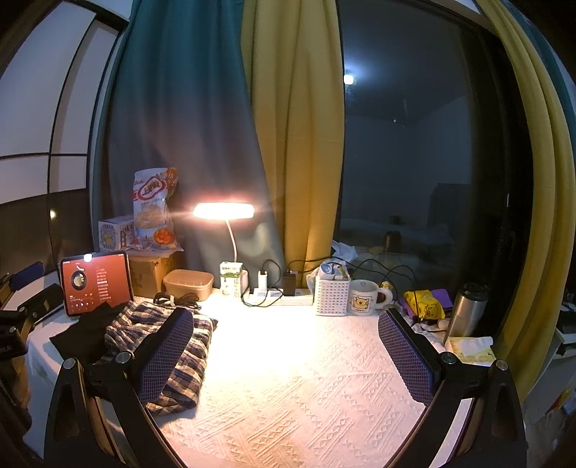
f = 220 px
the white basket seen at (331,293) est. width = 97 millimetres
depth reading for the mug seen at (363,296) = 603 millimetres
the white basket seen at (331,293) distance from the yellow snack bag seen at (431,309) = 305 millimetres
